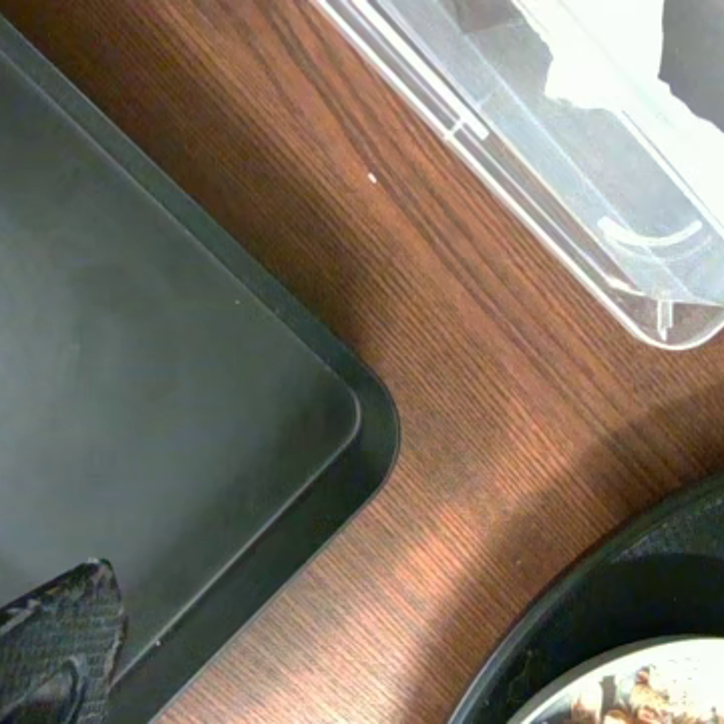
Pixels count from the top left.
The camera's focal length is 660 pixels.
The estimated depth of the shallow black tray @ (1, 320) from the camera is 0.21 m.
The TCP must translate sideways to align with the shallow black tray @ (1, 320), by 0.14 m left.
